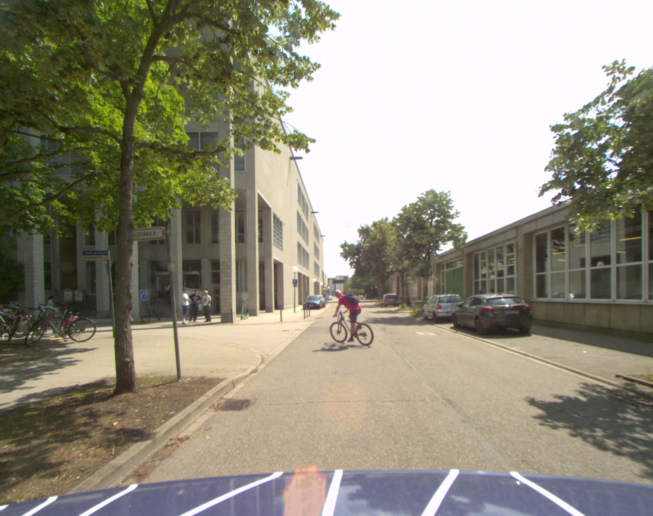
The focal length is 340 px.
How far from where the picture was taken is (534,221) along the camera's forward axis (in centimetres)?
1489

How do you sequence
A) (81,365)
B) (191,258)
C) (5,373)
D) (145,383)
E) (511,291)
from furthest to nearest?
(191,258) > (511,291) > (81,365) > (5,373) > (145,383)

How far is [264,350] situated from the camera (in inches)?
407

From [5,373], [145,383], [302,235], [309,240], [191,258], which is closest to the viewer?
[145,383]

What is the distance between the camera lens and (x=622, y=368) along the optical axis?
6.85 metres

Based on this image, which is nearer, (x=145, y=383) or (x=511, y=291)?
(x=145, y=383)

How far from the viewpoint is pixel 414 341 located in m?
12.0

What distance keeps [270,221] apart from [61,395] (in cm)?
2521

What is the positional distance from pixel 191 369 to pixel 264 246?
74.8ft

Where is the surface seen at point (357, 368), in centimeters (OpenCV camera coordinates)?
(73, 252, 758)

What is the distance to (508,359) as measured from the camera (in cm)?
848

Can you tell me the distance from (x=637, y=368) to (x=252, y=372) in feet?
26.7

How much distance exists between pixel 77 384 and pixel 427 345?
9.00 m

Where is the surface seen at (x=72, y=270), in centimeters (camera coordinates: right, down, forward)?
(-2329, 127, 3264)

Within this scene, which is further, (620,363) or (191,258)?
(191,258)

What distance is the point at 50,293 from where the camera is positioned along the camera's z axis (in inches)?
1056

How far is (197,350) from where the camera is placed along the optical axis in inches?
395

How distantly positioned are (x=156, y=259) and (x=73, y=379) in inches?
1015

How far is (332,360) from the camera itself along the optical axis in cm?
866

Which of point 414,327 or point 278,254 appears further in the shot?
point 278,254

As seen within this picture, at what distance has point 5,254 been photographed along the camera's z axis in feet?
81.1

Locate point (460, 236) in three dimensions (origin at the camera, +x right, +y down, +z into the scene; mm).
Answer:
(7817, -1230, 19814)

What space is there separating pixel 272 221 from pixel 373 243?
20.5 metres
